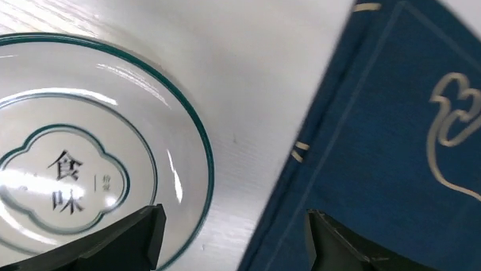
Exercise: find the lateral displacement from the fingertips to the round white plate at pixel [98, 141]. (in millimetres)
Left by 91 millimetres.

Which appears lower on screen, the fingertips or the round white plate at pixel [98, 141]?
The fingertips.

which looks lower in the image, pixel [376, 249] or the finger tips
Pixel [376, 249].

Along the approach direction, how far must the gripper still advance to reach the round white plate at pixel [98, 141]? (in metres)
0.068 metres.

